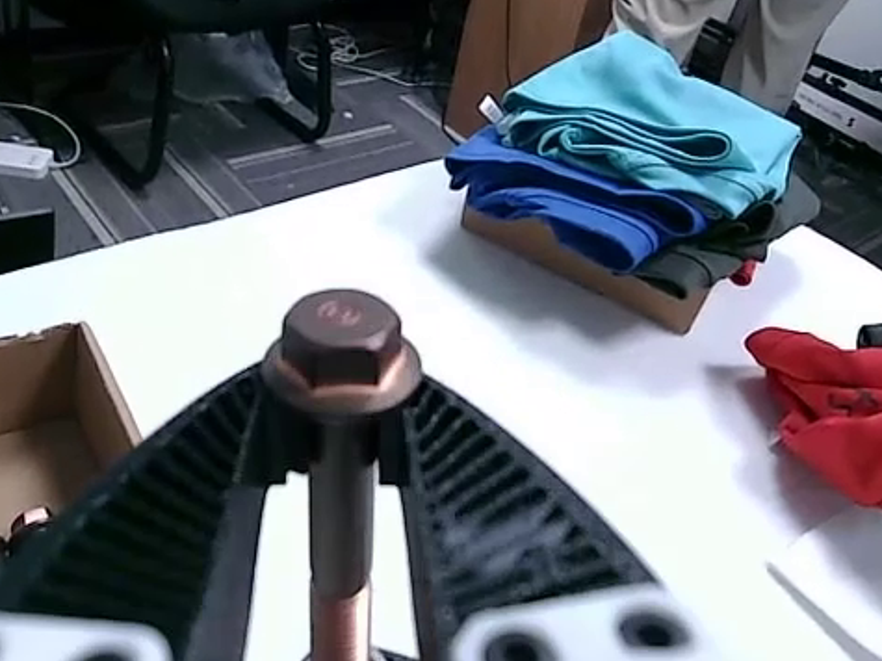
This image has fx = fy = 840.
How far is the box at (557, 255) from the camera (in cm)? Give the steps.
True size ≈ 13.6 cm
Edges: (463, 217), (697, 313)
Apparent size = √((697 − 463)² + (313 − 217)²) = 253 px
Depth = focal length × true size ÷ apparent size = 840 × 13.6 ÷ 253 = 45.2 cm
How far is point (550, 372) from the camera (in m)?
0.414
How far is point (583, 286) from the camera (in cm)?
46.8
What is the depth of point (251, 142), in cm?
151.5
